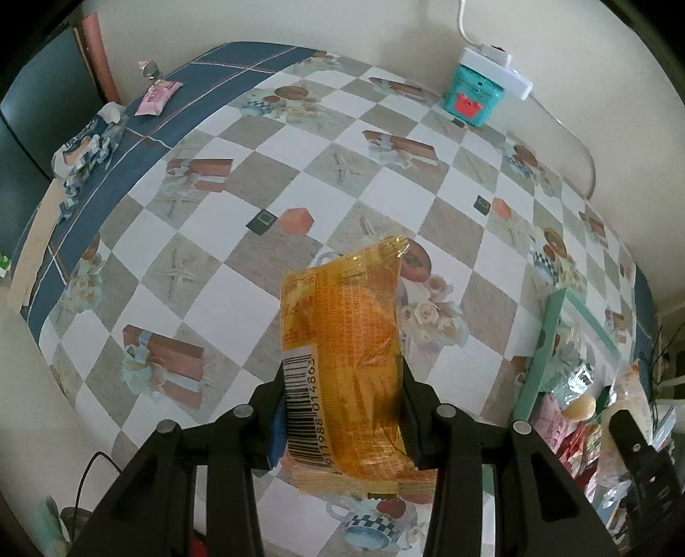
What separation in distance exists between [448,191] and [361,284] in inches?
9.38

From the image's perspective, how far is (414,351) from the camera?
210mm

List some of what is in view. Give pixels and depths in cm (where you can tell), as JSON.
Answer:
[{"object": "crumpled blue-white wrapper", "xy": [86, 146]}, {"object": "pink sachet", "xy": [156, 97]}, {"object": "orange snack packet", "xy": [343, 343], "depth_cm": 8.8}]

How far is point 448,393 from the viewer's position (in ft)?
0.664

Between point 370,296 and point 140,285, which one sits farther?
point 140,285

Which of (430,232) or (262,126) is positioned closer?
(430,232)

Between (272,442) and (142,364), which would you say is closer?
(272,442)

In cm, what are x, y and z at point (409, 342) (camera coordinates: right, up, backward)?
(5.7, -4.0, -21.2)

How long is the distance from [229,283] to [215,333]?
0.044m

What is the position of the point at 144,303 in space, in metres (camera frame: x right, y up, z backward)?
(-0.182, -0.008, -0.194)

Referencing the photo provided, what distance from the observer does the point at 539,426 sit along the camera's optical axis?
0.168 meters

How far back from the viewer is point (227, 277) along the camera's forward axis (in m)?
0.211

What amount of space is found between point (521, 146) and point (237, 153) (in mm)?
459

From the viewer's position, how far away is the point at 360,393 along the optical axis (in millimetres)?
84

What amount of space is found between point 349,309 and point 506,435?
70 millimetres

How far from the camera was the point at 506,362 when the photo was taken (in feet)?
0.708

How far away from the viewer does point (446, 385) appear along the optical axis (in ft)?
0.670

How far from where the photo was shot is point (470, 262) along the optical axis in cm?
24.3
